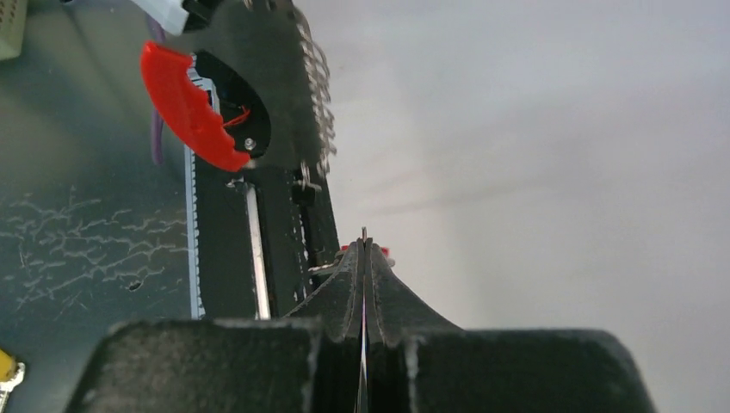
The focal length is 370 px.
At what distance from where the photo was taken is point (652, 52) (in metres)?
0.51

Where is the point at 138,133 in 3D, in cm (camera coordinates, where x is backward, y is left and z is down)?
(-46.6, 29.1, -9.2)

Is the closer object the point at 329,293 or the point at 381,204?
the point at 329,293

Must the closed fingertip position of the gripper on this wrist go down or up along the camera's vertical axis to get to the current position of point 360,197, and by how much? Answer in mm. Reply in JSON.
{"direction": "up", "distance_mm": 28}

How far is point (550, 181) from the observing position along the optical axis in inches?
17.30

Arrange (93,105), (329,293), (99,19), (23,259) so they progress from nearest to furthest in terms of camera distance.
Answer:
(329,293), (23,259), (93,105), (99,19)

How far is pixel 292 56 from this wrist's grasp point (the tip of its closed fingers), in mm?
96

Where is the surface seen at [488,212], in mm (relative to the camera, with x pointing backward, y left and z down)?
(-426, -138, 7)

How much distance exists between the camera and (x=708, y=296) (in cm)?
38.7

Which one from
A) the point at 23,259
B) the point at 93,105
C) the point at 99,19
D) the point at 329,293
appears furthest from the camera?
the point at 99,19

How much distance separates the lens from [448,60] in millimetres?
512

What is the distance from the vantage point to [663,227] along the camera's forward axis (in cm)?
41.6

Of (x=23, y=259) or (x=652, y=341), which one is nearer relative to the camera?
(x=652, y=341)

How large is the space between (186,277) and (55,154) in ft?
0.81

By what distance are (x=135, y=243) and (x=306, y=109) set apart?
0.32 meters

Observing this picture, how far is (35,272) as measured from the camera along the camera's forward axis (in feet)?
1.31

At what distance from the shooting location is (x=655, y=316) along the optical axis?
380mm

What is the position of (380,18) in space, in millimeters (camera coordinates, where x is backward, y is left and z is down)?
(-544, -19, -277)

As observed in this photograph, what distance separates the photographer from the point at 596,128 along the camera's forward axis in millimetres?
467

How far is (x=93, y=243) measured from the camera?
1.344ft

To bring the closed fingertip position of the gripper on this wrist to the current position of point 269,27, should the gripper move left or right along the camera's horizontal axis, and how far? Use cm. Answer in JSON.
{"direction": "left", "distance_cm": 4.1}

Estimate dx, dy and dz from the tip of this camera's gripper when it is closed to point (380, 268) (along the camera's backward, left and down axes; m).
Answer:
(0.037, -0.005, 0.002)

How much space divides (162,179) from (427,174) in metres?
0.32

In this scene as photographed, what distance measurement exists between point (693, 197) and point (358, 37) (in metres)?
0.47

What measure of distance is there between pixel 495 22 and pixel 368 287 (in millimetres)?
559

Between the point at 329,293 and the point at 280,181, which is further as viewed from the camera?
the point at 280,181

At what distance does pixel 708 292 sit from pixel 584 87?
0.28 meters
